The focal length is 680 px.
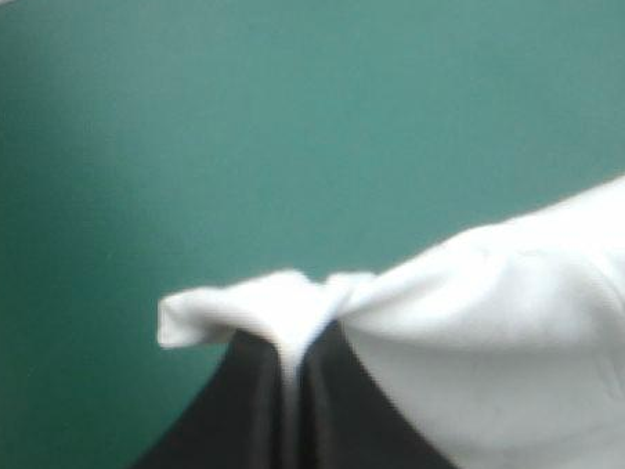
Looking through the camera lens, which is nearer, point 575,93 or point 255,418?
point 255,418

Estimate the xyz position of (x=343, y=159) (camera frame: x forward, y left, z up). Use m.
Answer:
(0.533, -0.024, 0.059)

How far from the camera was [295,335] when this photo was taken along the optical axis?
4.16 inches

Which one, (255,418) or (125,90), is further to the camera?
(125,90)

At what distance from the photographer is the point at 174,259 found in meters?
0.497

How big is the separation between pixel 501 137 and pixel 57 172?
0.350 m

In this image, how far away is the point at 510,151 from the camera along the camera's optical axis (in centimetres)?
53.6

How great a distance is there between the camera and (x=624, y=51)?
0.578 meters

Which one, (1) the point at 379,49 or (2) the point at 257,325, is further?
(1) the point at 379,49

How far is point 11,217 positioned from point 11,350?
10.3 cm

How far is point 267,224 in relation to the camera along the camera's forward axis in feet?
1.670

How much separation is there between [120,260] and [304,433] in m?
0.422

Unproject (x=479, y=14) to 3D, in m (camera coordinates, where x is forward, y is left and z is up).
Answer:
(0.599, -0.147, 0.195)

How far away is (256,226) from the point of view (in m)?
0.509

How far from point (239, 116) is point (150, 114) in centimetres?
7.5

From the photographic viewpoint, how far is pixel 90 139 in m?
0.543

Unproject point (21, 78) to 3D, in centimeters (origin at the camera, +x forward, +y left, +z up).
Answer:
(57.0, 24.9, 13.4)

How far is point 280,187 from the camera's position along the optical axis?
522mm

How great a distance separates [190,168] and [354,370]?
453 millimetres

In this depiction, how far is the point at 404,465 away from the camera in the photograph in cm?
7.4
